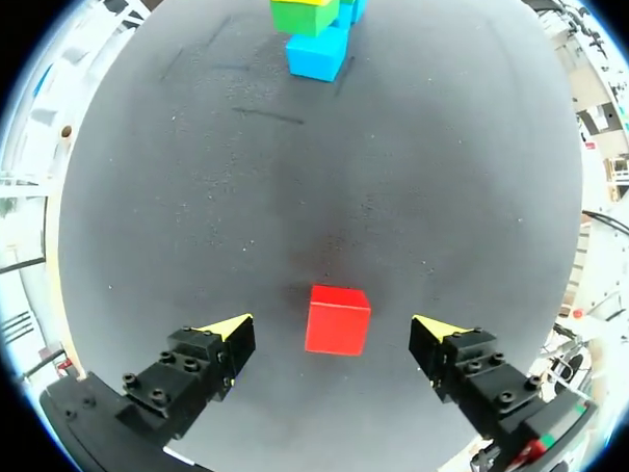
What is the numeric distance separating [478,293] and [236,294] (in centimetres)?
17.4

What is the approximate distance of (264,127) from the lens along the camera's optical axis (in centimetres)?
12.5

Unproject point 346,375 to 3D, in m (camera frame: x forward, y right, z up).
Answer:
(0.135, 0.022, -0.102)

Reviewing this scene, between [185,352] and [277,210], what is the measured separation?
92 millimetres

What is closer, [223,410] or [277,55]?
[277,55]

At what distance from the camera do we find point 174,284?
0.135 meters

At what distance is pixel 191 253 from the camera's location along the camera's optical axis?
0.133m

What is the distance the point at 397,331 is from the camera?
0.430ft

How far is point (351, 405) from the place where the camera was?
138 millimetres

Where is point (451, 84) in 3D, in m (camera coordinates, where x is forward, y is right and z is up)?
(0.115, 0.104, 0.120)

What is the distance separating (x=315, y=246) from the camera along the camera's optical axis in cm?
12.9

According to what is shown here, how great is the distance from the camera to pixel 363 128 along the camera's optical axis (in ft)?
0.402

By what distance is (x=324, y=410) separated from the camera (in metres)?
0.139

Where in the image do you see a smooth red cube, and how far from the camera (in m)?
(337, 319), 0.102 m

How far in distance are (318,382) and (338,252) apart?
0.100 meters

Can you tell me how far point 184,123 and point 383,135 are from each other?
142mm
